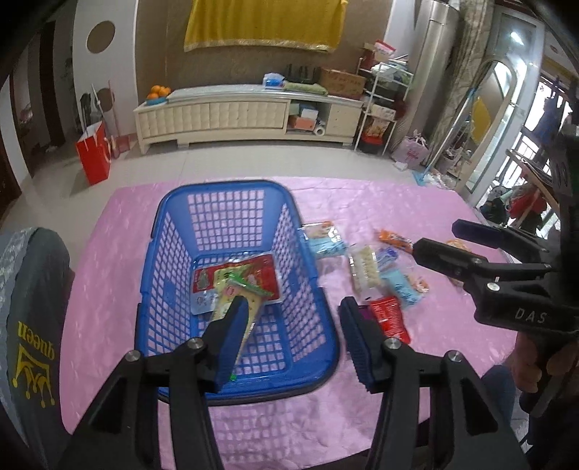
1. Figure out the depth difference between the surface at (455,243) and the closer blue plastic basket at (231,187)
18.3 centimetres
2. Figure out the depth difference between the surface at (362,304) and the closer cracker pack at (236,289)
4.8 centimetres
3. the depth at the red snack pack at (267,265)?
32.8 centimetres
